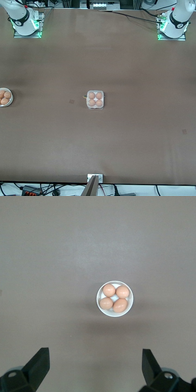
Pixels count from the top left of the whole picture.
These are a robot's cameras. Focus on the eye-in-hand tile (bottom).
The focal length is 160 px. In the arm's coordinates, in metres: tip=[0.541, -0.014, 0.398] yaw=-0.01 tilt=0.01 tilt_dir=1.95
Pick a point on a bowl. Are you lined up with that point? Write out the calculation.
Bowl: pixel (99, 300)
Spot straight below the gripper: (103, 301)
Error right in the picture ≈ -0.015 m
Error up in the picture ≈ 0.002 m
Picture right, in the arm's axes = (cos(yaw), sin(yaw)) = (cos(-0.01), sin(-0.01)) = (1.000, -0.010)
Picture up, in the arm's axes = (-sin(yaw), cos(yaw)) = (0.010, 1.000)
Move = error right × picture right + error up × picture up = -0.015 × (1.000, -0.010) + 0.002 × (0.010, 1.000) = (-0.015, 0.002) m
New position = tip + move = (0.541, -0.014) + (-0.015, 0.002) = (0.526, -0.012) m
Length of the move = √((-0.015)² + 0.002²) = 0.015 m
Lined up (within 0.02 m)? 0.015 < 0.02, so yes
